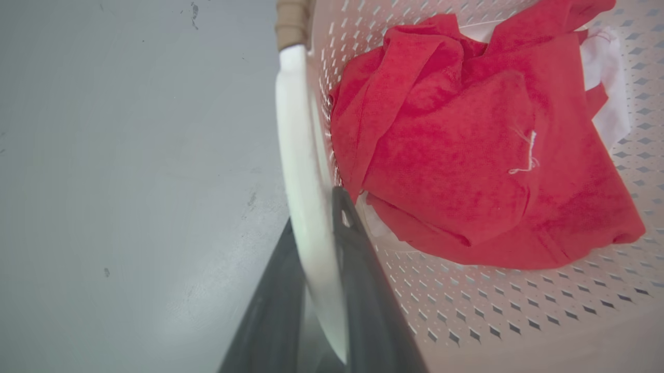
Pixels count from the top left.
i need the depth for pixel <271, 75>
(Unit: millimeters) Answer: Roughly 384 mm.
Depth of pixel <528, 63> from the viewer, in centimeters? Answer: Roughly 18.6 cm.
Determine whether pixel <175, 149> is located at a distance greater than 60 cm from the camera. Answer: No.
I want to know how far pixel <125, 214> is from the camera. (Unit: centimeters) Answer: Roughly 37.9 cm.
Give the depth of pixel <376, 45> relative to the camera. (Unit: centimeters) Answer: Roughly 20.7 cm.
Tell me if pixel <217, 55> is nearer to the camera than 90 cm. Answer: Yes.
